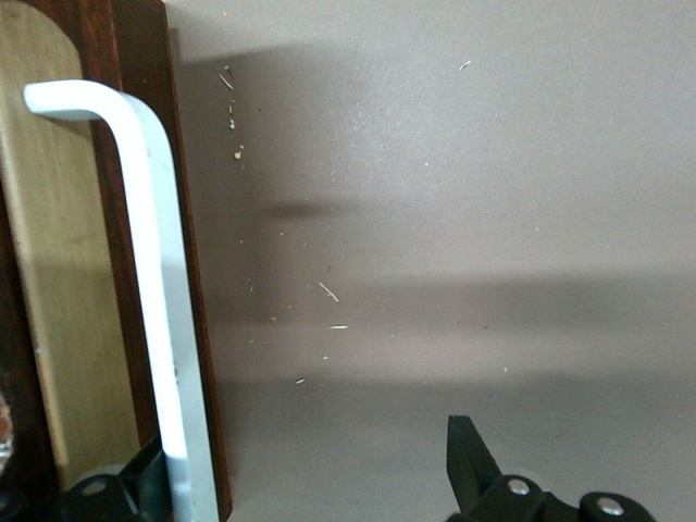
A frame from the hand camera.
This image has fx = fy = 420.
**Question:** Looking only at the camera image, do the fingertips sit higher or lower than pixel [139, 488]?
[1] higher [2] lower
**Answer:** [1] higher

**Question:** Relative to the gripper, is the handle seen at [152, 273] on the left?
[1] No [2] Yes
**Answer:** [2] Yes

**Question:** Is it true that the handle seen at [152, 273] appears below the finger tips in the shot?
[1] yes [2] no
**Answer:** [2] no

